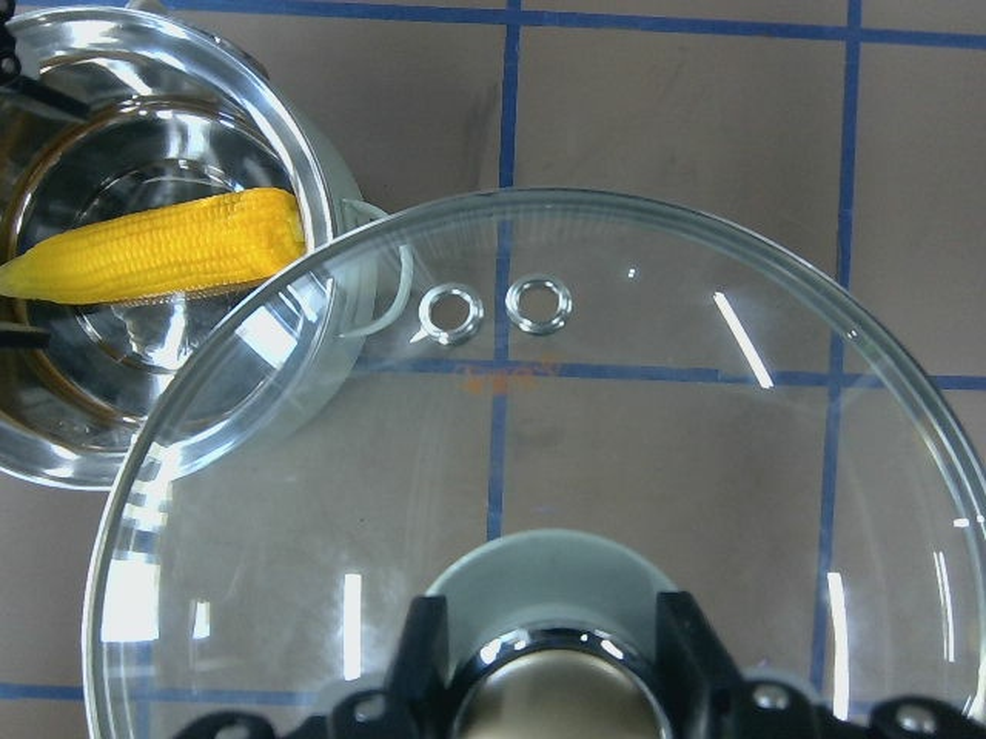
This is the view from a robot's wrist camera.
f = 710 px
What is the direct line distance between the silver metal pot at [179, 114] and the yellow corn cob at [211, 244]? 3.4 in
